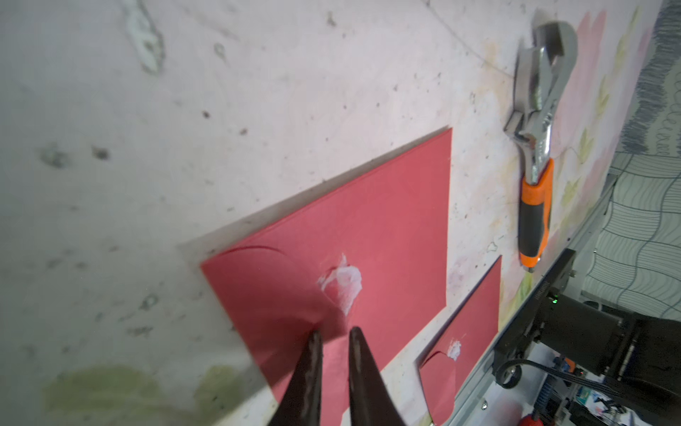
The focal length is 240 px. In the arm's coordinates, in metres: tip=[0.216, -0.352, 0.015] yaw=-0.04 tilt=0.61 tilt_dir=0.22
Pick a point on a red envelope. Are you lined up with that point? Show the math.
Red envelope: pixel (471, 330)
Spot straight below the gripper: (330, 335)
Gap right in the picture ≈ 0.142 m
Gap up in the picture ≈ -0.079 m (measured parallel to the ground, though from here the point appears above the landing spot)
Picture right, in the arm's axes = (cos(yaw), sin(yaw)) = (cos(-0.04), sin(-0.04)) = (0.999, -0.040)
Picture up, in the arm's axes = (-sin(yaw), cos(yaw)) = (0.040, 0.999)
Move = gap right * picture right + gap up * picture up = 0.142 * (0.999, -0.040) + (-0.079) * (0.040, 0.999) = (0.139, -0.085) m
Target = tip + move = (0.216, -0.352) + (0.139, -0.085) = (0.355, -0.437) m
Length of the move = sqrt(0.139^2 + (-0.085)^2) = 0.163 m
Lined up (within 0.02 m)? 0.163 >= 0.02, so no
